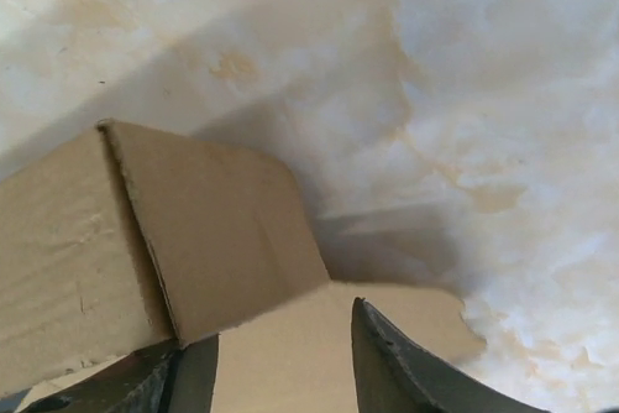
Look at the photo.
(1) Say how far the tool tip is from the box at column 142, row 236. A rough figure will do.
Solution: 59 millimeters.
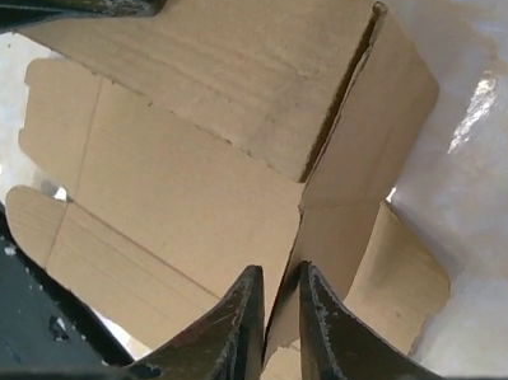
(2) Say how far the tool tip is from the box at column 223, row 134. A rough figure will do.
Solution: 45 millimeters.
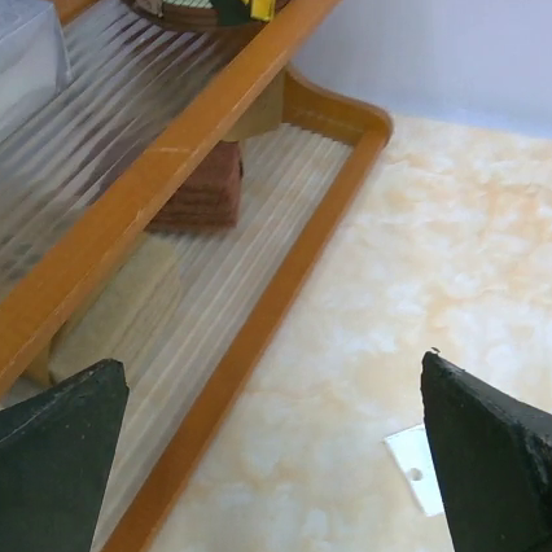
(3) Say how far the tool tip is from the small white label at column 408, row 446. A rough figure will do.
Solution: 198 millimeters.
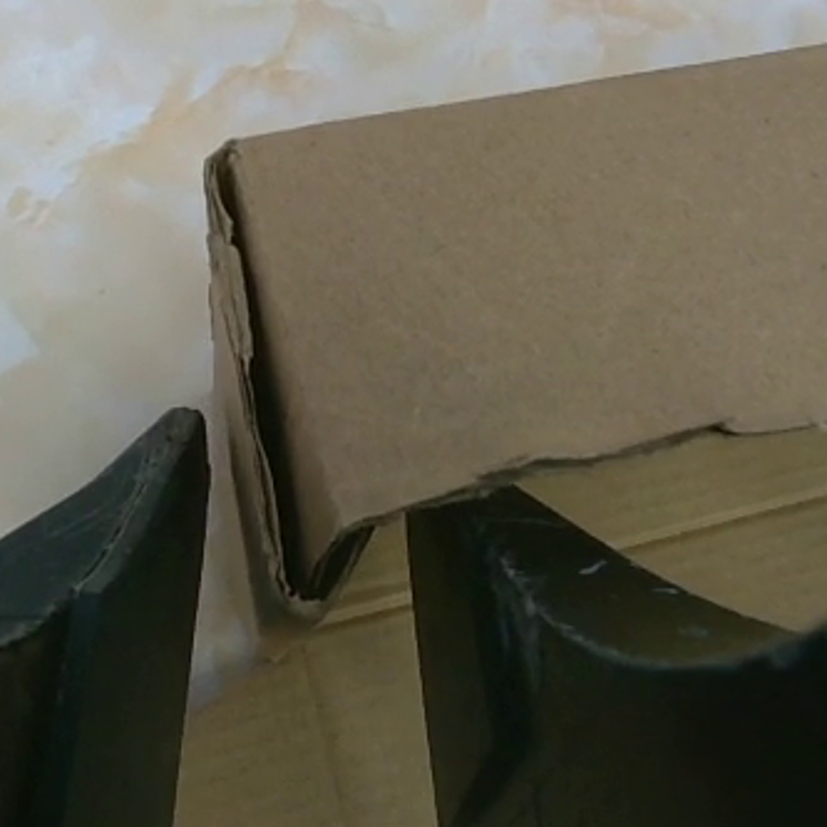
(4) Say how far the tool tip is from the box at column 721, row 304. A rough figure will do.
Solution: 66 millimeters.
